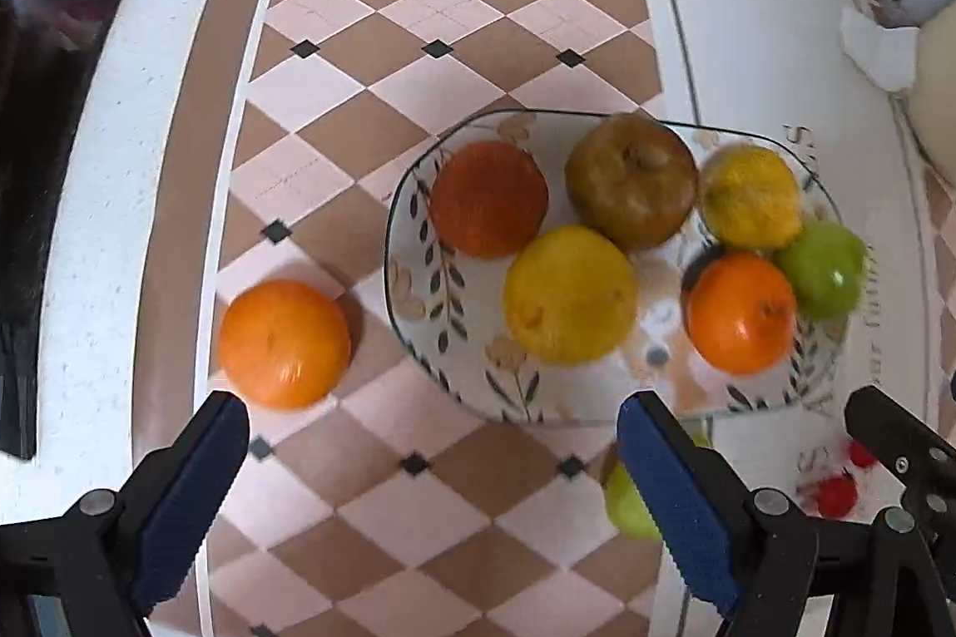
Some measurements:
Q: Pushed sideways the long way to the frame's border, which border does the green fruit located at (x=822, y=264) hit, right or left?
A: Left
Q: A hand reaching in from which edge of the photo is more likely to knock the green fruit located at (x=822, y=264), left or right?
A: Right
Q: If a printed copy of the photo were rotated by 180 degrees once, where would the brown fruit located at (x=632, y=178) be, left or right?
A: Left
